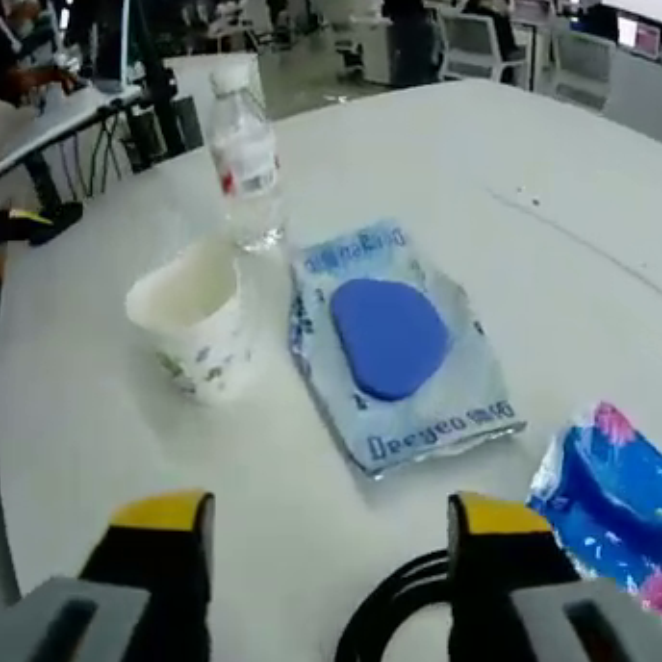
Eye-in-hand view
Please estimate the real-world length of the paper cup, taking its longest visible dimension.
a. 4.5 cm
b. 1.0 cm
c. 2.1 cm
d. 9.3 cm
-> d
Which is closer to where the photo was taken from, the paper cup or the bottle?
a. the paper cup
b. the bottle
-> a
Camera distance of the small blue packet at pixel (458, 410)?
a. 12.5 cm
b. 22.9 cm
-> b
